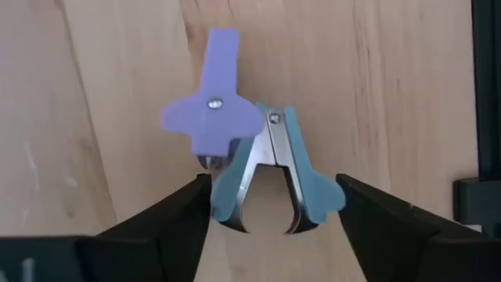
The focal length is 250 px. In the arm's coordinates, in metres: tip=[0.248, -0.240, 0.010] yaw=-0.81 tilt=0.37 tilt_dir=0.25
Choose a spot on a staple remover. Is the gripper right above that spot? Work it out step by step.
Staple remover: at (315, 189)
Where the gripper would land: (267, 181)
Offset right in the image ≈ 0.012 m
Offset up in the image ≈ 0.001 m
Image right, in the arm's axes = (cos(yaw), sin(yaw)) = (cos(-0.81), sin(-0.81)) = (0.689, -0.724)
Image up, in the arm's axes = (-sin(yaw), cos(yaw)) = (0.724, 0.689)
Move = offset right × image right + offset up × image up = 0.012 × (0.689, -0.724) + 0.001 × (0.724, 0.689) = (0.009, -0.008) m
Target = tip + move = (0.248, -0.240) + (0.009, -0.008) = (0.257, -0.248) m
Length of the move = √(0.009² + (-0.008)²) = 0.012 m
Lined up (within 0.02 m)? 0.012 < 0.02, so yes
